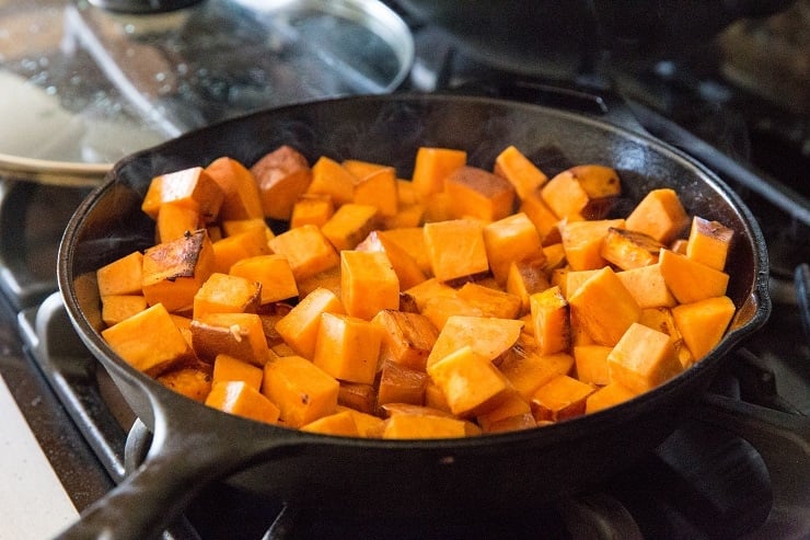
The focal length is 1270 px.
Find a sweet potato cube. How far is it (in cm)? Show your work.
Pixel: (149, 341)
Endpoints: (102, 331), (193, 352)
Size in the image = √((193 − 102)² + (352 − 331)²) = 93 px
True size ≈ 4.0 cm
Distance from the camera = focal length × true size ÷ size in the image = 1270 × 4.0 ÷ 93 = 54.6 cm
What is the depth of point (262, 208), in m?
0.70
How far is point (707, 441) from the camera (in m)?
0.61
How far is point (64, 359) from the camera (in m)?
0.64
